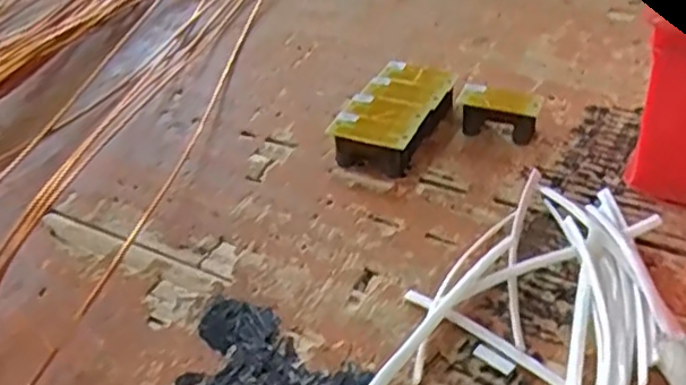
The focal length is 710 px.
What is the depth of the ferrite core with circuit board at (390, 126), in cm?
62.6
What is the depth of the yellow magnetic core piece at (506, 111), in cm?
61.4
